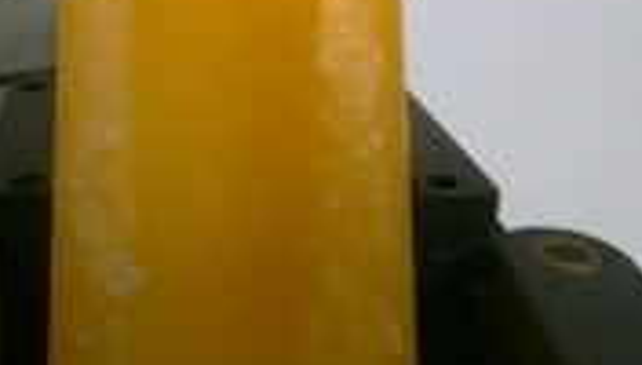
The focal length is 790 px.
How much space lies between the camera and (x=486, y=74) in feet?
0.71

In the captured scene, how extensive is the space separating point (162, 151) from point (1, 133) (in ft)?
0.10

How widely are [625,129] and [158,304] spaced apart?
7.30 inches

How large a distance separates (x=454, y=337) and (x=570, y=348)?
0.87 inches

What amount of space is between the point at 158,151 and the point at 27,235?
1.9 centimetres

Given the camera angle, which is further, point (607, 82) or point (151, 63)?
point (607, 82)

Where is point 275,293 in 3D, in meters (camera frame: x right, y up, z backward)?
(-0.004, -0.010, -0.073)

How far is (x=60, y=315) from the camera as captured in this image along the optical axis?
7.2cm

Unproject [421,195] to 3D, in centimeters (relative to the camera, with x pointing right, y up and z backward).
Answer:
(1.0, -0.1, -8.4)

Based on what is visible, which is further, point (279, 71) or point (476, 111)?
point (476, 111)

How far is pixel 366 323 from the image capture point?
75 mm

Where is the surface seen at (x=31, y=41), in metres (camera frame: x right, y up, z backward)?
(-0.056, 0.027, -0.145)

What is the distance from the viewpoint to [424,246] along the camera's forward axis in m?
0.09

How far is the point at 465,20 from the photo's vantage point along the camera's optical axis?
0.713 ft

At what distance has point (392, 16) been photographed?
8.0cm

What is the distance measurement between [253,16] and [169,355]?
0.03 metres

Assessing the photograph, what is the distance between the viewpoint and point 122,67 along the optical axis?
0.239 feet

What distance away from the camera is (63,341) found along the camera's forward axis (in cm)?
7.1

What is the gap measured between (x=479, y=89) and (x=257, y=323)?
15.4cm

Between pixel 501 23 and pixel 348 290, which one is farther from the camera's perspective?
pixel 501 23

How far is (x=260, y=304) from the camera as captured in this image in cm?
7.3
